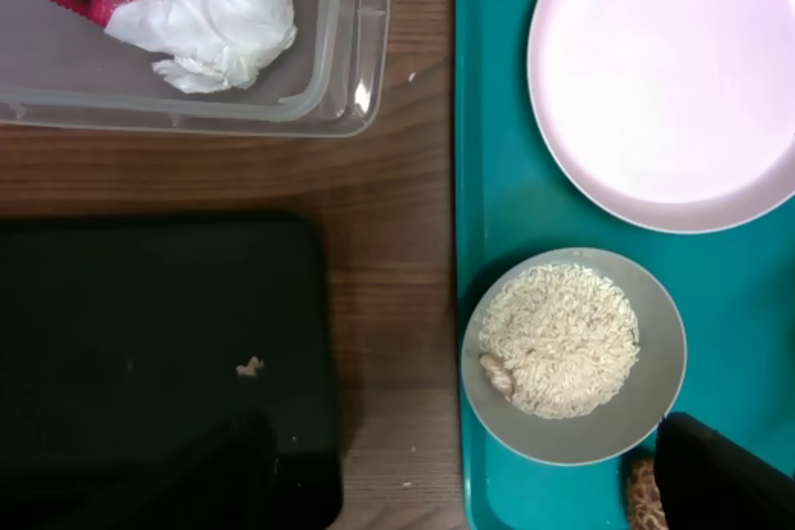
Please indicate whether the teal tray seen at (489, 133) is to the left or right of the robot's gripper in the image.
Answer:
right
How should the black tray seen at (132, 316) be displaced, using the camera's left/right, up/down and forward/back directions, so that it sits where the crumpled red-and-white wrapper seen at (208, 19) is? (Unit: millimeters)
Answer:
right by 75, up by 149, back by 57
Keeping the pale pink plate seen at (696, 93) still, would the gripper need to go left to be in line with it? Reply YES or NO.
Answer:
NO
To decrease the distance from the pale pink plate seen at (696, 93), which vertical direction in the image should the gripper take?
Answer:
up
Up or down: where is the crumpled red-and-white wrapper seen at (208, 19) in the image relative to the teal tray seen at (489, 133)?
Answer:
up
